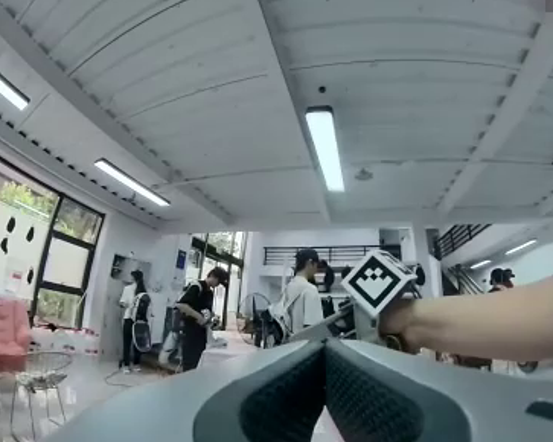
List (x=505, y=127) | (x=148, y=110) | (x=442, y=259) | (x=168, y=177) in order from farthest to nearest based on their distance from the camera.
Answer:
(x=442, y=259)
(x=168, y=177)
(x=148, y=110)
(x=505, y=127)

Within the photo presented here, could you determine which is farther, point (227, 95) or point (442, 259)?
point (442, 259)

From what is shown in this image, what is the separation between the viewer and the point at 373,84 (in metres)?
1.604

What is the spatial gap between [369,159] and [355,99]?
2.897 feet

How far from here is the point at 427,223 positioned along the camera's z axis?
3.298 m

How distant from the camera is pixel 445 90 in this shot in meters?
1.451

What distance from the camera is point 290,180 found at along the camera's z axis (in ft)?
10.344

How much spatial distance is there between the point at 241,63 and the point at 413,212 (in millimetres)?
3339

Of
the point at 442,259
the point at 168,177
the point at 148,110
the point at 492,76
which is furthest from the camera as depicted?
the point at 442,259

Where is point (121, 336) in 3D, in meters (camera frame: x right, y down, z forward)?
(-2.712, 1.879, 3.423)

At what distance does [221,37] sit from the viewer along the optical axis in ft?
4.683

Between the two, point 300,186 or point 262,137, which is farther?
point 300,186

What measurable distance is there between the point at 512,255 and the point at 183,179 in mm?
7217

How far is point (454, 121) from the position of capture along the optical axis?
1.697 meters

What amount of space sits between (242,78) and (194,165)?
1559mm

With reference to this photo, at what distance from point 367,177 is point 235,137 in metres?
1.466

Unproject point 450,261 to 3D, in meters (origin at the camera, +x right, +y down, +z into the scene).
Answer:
(4.242, 0.986, 4.600)

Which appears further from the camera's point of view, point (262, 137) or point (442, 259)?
point (442, 259)

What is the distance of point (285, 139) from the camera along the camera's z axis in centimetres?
239.1

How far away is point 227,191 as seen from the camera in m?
3.637

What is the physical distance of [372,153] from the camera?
93.91 inches

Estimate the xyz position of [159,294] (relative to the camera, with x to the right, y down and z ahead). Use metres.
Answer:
(-2.510, 1.512, 4.624)

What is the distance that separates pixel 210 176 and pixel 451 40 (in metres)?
3.067
